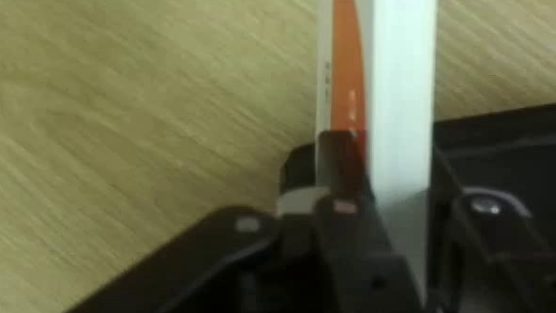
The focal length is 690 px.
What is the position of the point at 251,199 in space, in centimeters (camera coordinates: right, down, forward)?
(-1.2, 1.9, 31.9)

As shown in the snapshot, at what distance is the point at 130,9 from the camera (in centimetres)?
30.6

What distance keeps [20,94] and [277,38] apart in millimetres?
122

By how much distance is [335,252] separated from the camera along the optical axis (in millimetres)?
110

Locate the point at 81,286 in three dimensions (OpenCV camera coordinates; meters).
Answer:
(-0.093, 0.061, 0.329)

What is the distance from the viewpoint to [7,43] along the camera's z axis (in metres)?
0.312

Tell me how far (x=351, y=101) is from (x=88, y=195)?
198 mm

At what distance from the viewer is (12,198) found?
0.324 metres

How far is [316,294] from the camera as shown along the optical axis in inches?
4.95

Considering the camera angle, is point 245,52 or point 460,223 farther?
point 245,52

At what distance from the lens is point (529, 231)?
12.3cm

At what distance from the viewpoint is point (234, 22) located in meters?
0.305

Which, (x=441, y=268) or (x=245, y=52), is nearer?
(x=441, y=268)

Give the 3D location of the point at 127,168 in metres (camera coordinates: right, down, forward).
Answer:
(-0.070, 0.005, 0.319)

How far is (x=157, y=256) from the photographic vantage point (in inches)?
4.42

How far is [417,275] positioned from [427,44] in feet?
0.156

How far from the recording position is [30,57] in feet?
1.024

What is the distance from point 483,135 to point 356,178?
13.0 centimetres

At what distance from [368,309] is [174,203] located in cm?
23.4

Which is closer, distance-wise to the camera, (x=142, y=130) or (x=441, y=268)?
(x=441, y=268)
